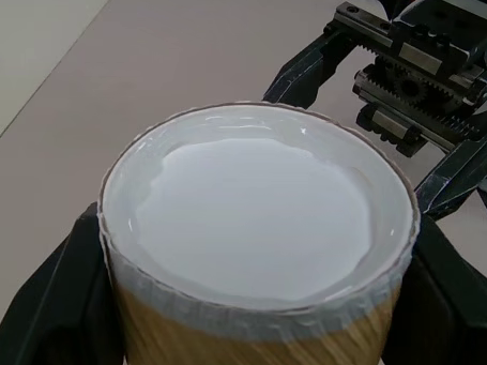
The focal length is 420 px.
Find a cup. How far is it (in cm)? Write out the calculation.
Position in the image: (259, 226)
Endpoints: (108, 265), (407, 265)
Size in the image = 407 - 108 = 299 px
Actual size ≈ 4.7 cm
Distance from the camera = focal length * actual size / size in the image = 420 * 4.7 / 299 = 6.6 cm
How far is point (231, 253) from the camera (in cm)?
6.6
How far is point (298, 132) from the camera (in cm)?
8.5
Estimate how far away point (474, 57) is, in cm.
16.9
